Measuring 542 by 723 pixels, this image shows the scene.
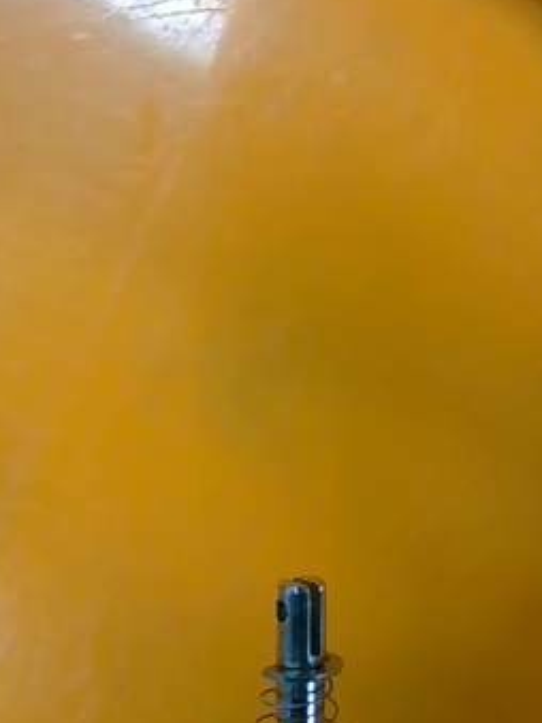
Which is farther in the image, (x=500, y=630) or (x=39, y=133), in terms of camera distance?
(x=500, y=630)

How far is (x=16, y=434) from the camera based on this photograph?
164mm

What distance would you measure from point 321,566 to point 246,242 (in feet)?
0.22

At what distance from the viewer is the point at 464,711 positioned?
0.585 ft

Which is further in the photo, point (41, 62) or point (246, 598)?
point (246, 598)

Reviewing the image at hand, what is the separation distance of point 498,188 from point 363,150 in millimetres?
26

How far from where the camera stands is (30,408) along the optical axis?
16.3 centimetres

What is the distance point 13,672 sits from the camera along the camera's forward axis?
0.17 meters

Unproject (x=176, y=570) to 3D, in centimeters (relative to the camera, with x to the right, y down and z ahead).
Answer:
(-1.9, 4.3, 17.0)

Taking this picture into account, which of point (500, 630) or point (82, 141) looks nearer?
point (82, 141)

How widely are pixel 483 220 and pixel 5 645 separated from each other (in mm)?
129

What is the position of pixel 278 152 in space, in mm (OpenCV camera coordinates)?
(1, -37, 155)

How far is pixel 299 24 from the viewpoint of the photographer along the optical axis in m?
0.15

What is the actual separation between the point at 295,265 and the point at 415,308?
2.4cm

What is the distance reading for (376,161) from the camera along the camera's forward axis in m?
0.16

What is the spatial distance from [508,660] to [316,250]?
0.320ft

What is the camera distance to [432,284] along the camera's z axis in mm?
160

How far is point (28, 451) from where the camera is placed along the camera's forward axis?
0.17m

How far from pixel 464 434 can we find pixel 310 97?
0.229 feet

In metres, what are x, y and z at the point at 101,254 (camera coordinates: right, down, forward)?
(-0.031, -0.019, 0.158)

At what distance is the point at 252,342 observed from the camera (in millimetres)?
162
